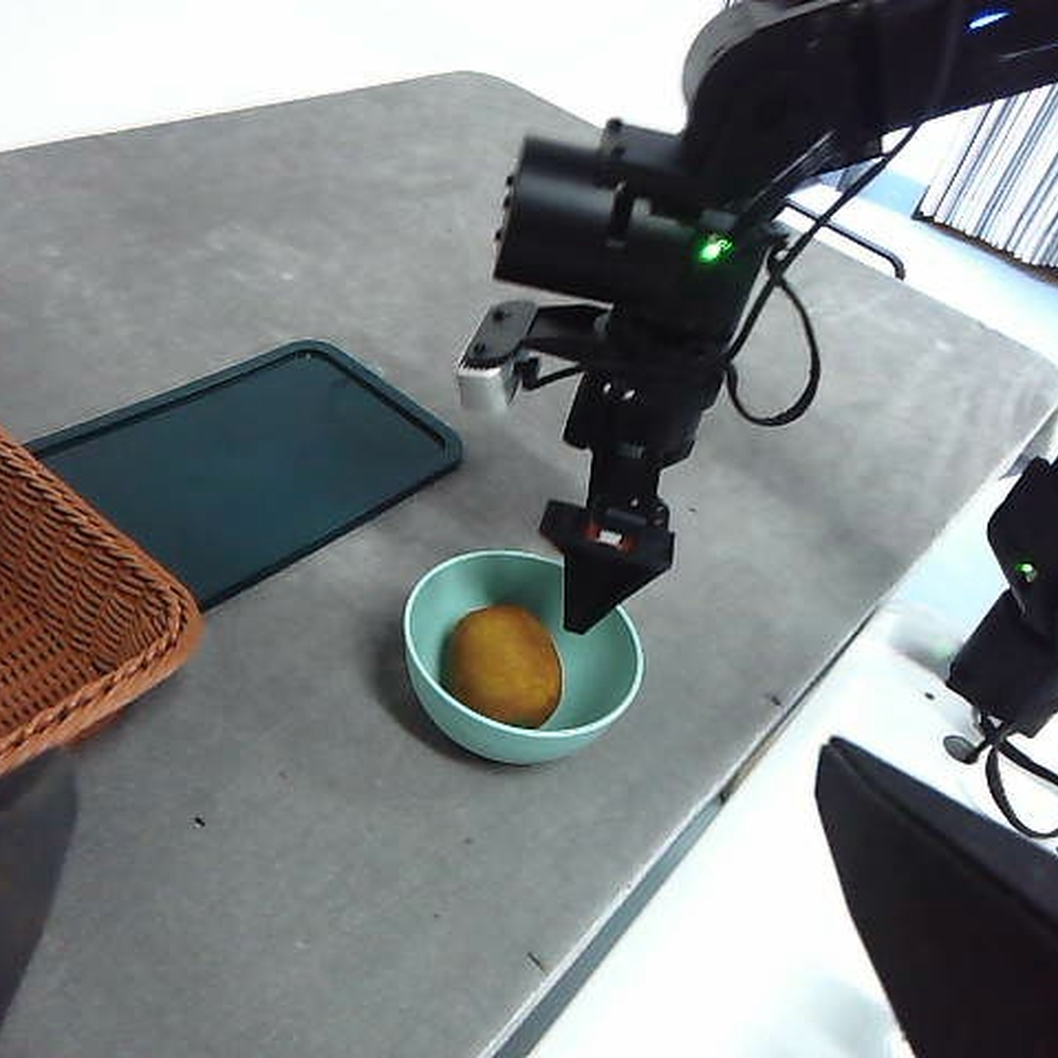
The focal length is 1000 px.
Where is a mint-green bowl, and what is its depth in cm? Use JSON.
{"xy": [501, 750], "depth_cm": 47.0}
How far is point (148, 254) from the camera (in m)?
0.789
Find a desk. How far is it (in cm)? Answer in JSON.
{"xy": [281, 201], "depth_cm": 90.0}
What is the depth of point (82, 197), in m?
0.834
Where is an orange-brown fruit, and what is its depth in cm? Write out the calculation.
Position in the image: (503, 664)
Edge pixels: (446, 666), (560, 666)
Span in pixels = 560 - 446 = 114 px
True span ~ 5.7 cm
Distance = focal length * true span / span in pixels = 1000 * 5.7 / 114 = 50.0 cm
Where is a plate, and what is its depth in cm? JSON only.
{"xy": [245, 461], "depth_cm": 62.5}
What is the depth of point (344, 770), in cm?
47.9
